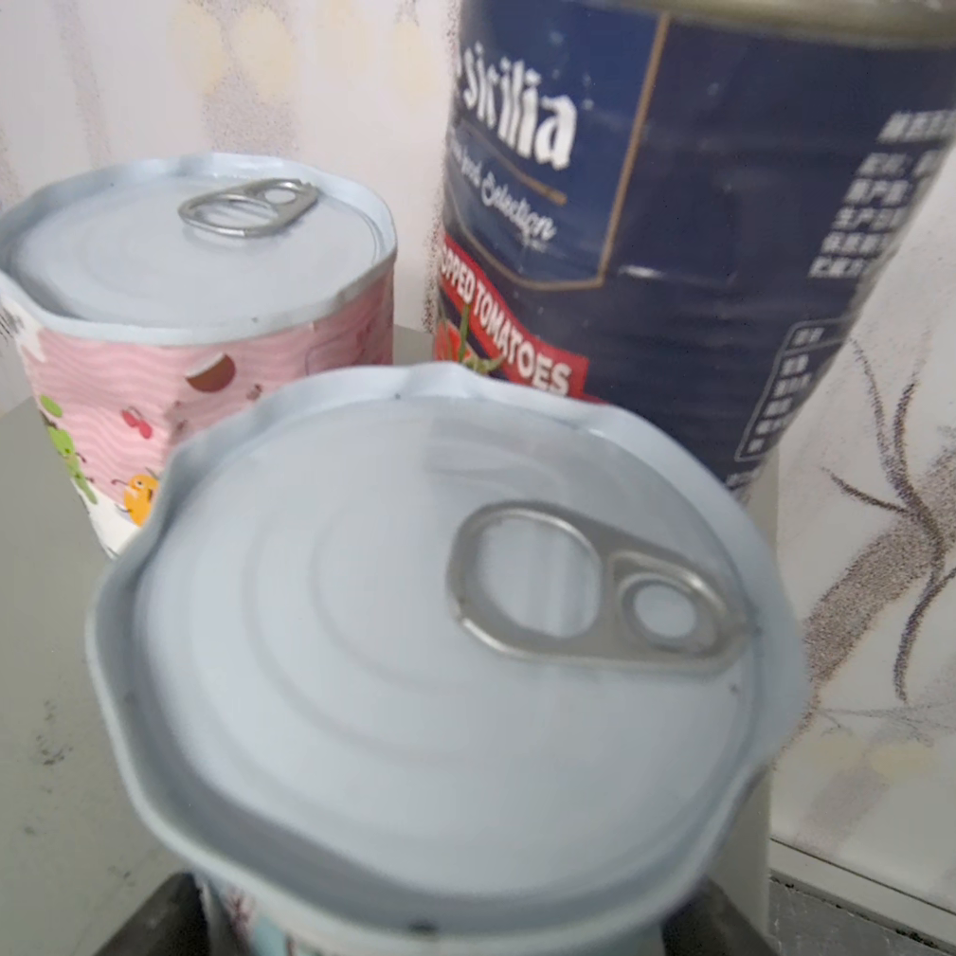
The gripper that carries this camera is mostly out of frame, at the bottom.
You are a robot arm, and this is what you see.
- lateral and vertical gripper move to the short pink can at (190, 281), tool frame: 4.1cm to the left, 7.6cm up.
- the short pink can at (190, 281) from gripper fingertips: 10.4cm.
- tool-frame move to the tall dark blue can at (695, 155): 3.0cm to the right, 9.2cm up, 1.9cm forward.
